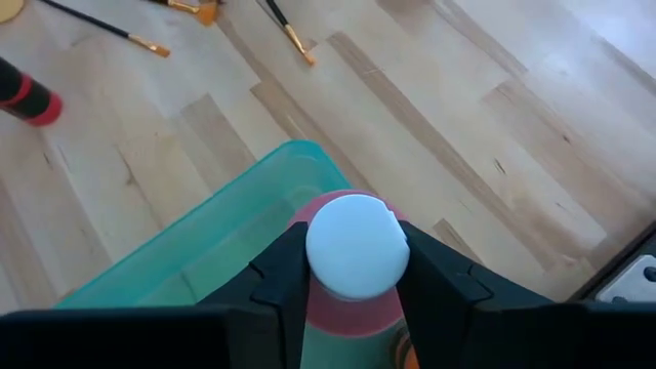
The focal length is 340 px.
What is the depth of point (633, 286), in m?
0.212
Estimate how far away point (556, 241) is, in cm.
24.6
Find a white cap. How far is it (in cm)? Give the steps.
Pixel: (356, 246)
Edge pixels: (331, 201), (380, 294)
Size in pixels = √((380 - 331)² + (294 - 201)²) = 105 px
True size ≈ 2.8 cm
Distance from the camera = focal length · true size / size in pixels = 340 · 2.8 / 105 = 9.1 cm
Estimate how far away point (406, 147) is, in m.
0.269
